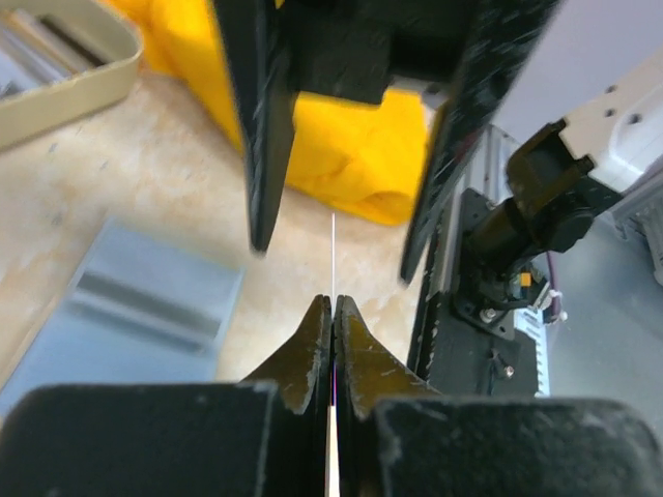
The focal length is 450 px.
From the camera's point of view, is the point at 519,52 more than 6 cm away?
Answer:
yep
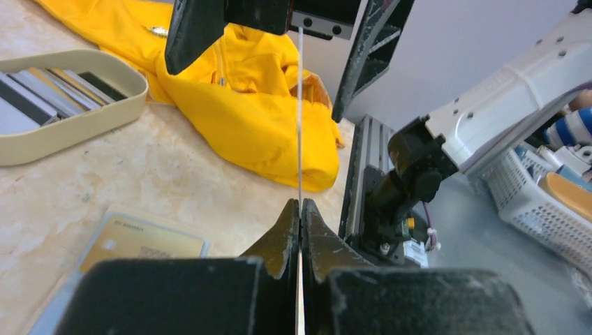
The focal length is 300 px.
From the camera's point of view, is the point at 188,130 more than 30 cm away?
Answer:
yep
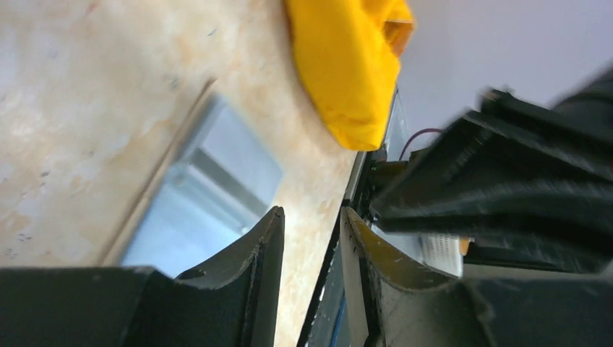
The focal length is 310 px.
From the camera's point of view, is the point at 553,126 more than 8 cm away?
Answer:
yep
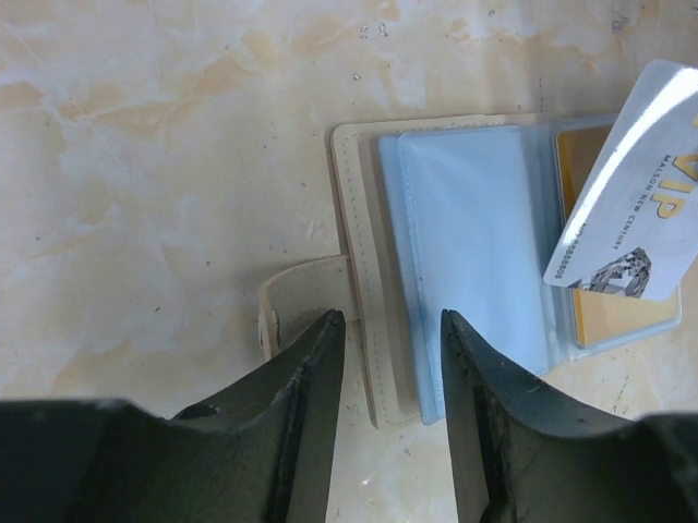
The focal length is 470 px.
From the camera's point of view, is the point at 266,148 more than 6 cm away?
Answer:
yep
